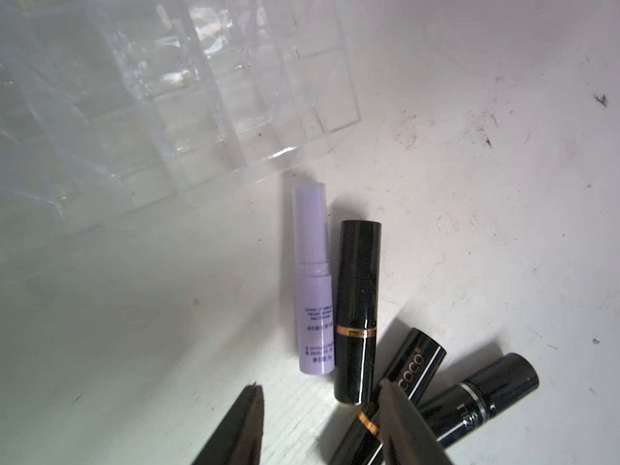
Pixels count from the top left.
distance from camera to the point at (x=552, y=254)? Use metres. Leave out the unit.
Answer: 0.181
So is the point at (x=8, y=24) further from the camera than 0.08 m, would you say?
Answer: yes
How far are the point at (x=475, y=301) and the point at (x=227, y=188) from each other? Use metres. Leave out the unit.
Answer: 0.151
Distance from camera to the point at (x=406, y=125): does it exceed 0.3 m?
Answer: no
